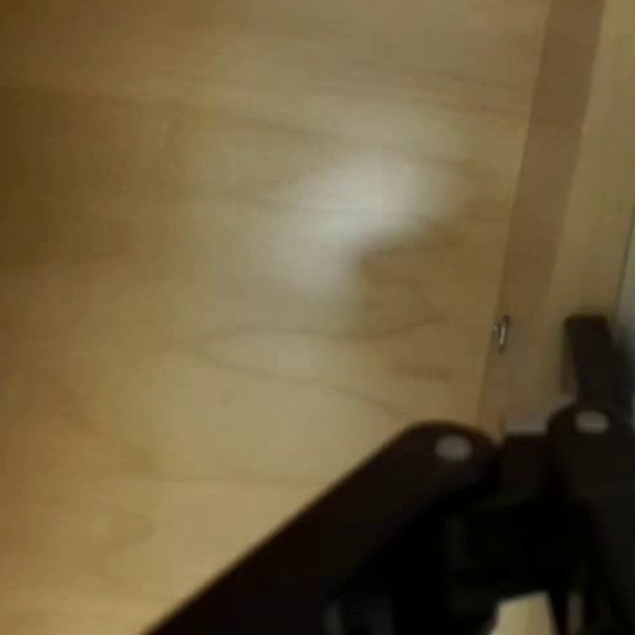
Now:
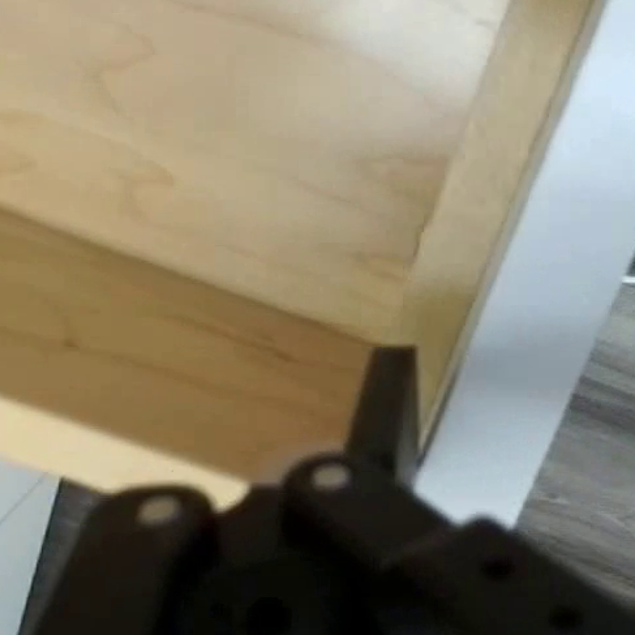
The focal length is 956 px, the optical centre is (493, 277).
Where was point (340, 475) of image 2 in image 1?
on the gripper
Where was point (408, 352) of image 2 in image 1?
on the gripper
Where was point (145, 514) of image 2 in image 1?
on the gripper
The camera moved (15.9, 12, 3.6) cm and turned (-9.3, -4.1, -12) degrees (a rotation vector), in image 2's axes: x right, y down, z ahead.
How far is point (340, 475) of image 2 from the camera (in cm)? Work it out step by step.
In image 1: it moves with the camera, so can't triangulate
Depth by eye ≈ 11.5 cm
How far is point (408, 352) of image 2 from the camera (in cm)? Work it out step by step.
In image 1: it moves with the camera, so can't triangulate
Depth by eye ≈ 15.0 cm
